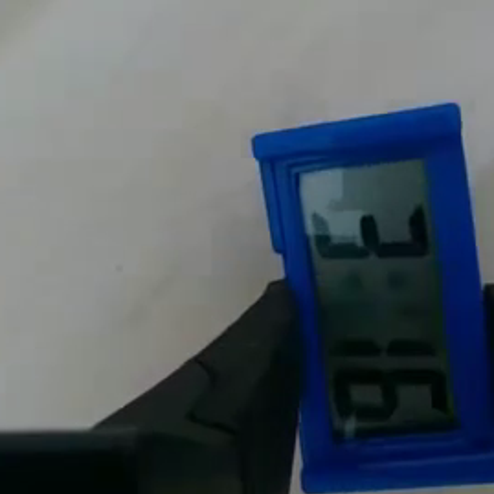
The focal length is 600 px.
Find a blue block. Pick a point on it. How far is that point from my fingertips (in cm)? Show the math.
Where the fingertips would meet: pixel (388, 305), depth ≈ 11.0 cm
Blue block: pixel (377, 296), depth ≈ 10.0 cm
Ahead = object depth - fingertip depth = 10.0 - 11.0 = -1.0 cm
Right of the fingertips ≈ -0.3 cm
Down from the fingertips ≈ -0.3 cm
Straight-line distance = √(ahead² + right² + down²) = √((-1.0)² + (-0.3)² + (-0.3)²) = 1.1 cm
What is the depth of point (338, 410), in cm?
10.1
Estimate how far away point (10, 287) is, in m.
0.12
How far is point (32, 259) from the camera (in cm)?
12.3
